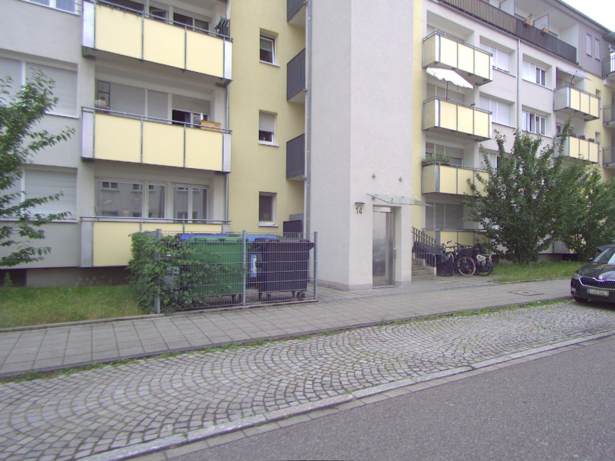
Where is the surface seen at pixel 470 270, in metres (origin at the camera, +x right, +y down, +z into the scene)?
(5.79, 1.36, 13.34)

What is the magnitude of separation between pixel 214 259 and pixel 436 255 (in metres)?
9.04

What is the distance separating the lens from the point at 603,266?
8728 millimetres

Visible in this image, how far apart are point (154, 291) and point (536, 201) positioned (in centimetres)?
1685

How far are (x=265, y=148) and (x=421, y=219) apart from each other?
7973 millimetres

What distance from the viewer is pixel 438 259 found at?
1358 centimetres

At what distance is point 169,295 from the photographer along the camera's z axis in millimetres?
6970

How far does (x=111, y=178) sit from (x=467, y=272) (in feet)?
40.0

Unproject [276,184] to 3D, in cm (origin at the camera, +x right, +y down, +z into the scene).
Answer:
(-111, -159, 1360)

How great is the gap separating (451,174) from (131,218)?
43.2ft

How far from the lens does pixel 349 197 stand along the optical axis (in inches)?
401

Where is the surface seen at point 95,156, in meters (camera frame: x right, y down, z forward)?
(-5.59, -1.89, 10.13)

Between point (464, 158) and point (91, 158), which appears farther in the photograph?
point (464, 158)

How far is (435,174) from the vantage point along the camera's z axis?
651 inches

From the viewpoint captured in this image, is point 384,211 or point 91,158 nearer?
point 91,158

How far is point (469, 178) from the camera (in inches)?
695

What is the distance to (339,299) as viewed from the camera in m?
8.76

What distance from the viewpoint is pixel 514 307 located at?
27.5ft

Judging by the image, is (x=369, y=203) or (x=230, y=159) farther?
(x=230, y=159)

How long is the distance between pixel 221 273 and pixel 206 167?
196 inches

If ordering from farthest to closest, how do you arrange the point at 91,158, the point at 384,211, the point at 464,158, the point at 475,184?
1. the point at 464,158
2. the point at 475,184
3. the point at 384,211
4. the point at 91,158

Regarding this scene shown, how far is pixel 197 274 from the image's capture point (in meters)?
7.21

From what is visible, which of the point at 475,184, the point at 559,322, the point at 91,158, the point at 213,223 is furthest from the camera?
the point at 475,184
